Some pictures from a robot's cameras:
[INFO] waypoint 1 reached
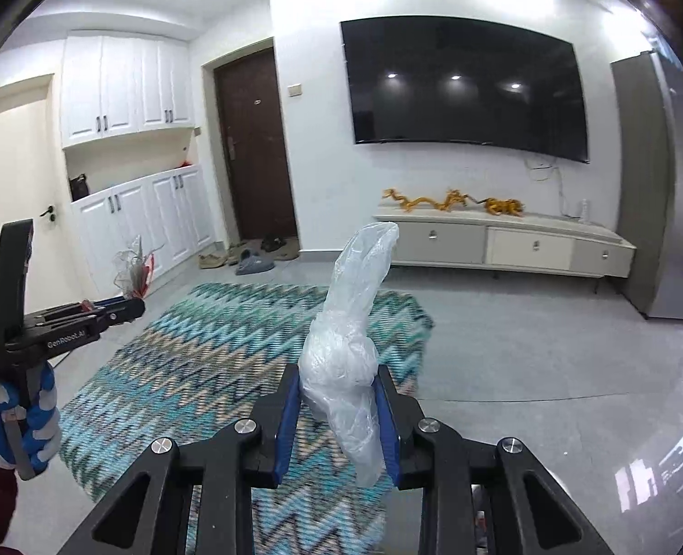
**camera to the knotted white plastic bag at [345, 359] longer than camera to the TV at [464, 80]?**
No.

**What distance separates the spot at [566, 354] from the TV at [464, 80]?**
1.56 meters.

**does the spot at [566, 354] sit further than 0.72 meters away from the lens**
Yes.

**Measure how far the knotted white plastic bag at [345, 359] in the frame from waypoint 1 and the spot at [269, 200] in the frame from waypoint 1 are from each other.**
2.74 meters.

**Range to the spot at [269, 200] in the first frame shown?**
2.63 meters.

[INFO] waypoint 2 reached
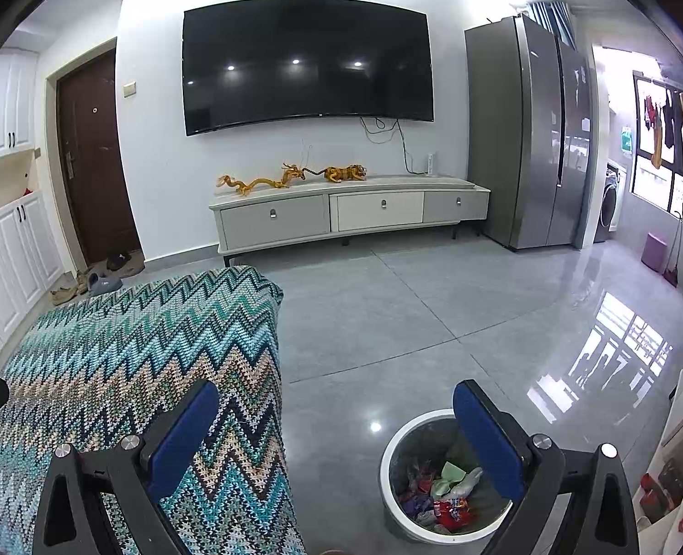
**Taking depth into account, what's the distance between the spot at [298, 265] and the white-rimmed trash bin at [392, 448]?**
1.28 meters.

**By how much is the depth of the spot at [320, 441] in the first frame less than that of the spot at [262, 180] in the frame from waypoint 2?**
1.24 meters.

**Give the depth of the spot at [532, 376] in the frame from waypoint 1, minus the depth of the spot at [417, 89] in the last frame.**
-0.67 meters.

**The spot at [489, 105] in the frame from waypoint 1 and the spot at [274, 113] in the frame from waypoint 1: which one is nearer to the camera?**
The spot at [489, 105] in the frame from waypoint 1.

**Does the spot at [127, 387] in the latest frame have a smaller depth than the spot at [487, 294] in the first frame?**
Yes.

